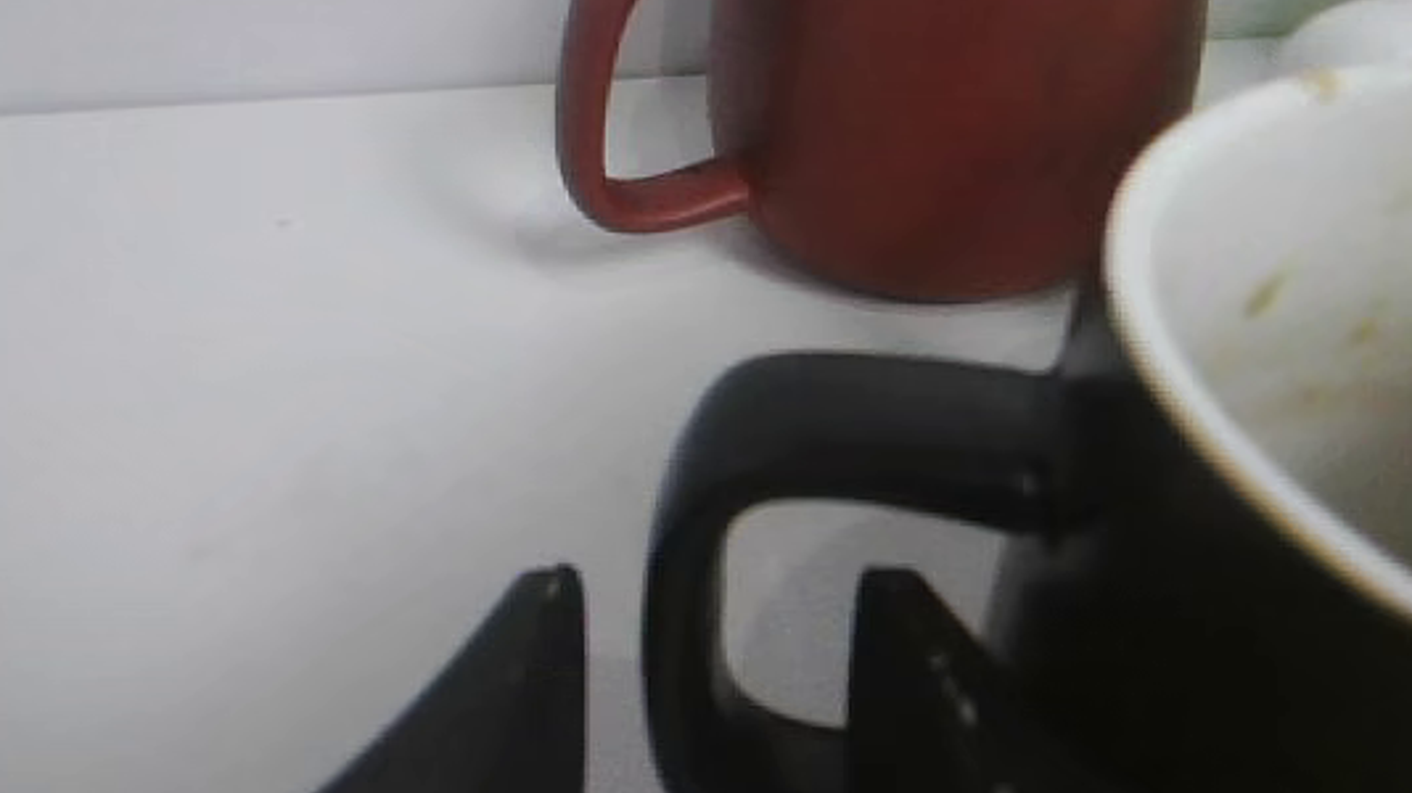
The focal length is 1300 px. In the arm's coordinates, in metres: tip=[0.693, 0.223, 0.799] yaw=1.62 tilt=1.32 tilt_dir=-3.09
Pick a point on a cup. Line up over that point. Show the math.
Cup: at (1320, 627)
Where the gripper would land: (714, 699)
Error right in the image ≈ 0.032 m
Error up in the image ≈ -0.030 m (measured in the arm's xy plane; from this camera angle, the point appears above the landing spot)
Image right, in the arm's axes = (cos(yaw), sin(yaw)) = (cos(1.62), sin(1.62)) = (-0.049, 0.999)
Image up, in the arm's axes = (-sin(yaw), cos(yaw)) = (-0.999, -0.049)
Move = error right × image right + error up × image up = 0.032 × (-0.049, 0.999) + (-0.030) × (-0.999, -0.049) = (0.028, 0.033) m
Target = tip + move = (0.693, 0.223) + (0.028, 0.033) = (0.721, 0.256) m
Distance to move = √(0.028² + 0.033²) = 0.043 m
Lined up already (within 0.02 m)? 0.043 ≥ 0.02, so no
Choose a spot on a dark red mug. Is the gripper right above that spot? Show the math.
Dark red mug: at (977, 19)
Where the gripper would land: (714, 699)
Error right in the image ≈ 0.042 m
Error up in the image ≈ 0.114 m
Image right, in the arm's axes = (cos(yaw), sin(yaw)) = (cos(1.62), sin(1.62)) = (-0.049, 0.999)
Image up, in the arm's axes = (-sin(yaw), cos(yaw)) = (-0.999, -0.049)
Move = error right × image right + error up × image up = 0.042 × (-0.049, 0.999) + 0.114 × (-0.999, -0.049) = (-0.116, 0.036) m
Target = tip + move = (0.693, 0.223) + (-0.116, 0.036) = (0.577, 0.259) m
Distance to move = √((-0.116)² + 0.036²) = 0.121 m
Lined up (within 0.02 m)? 0.121 ≥ 0.02, so no
